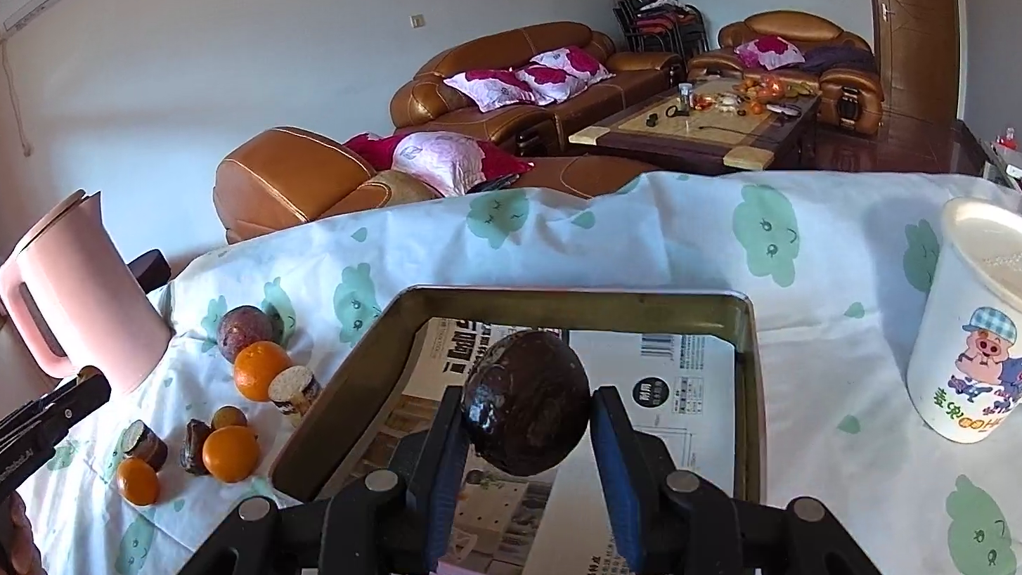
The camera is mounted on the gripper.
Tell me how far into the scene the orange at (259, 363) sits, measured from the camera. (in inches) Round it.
Close to 10 inches.

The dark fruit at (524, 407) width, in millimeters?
It measures about 33 millimeters.

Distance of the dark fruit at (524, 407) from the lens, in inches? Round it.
4 inches.

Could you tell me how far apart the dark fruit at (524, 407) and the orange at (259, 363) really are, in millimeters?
They're about 244 millimeters apart.

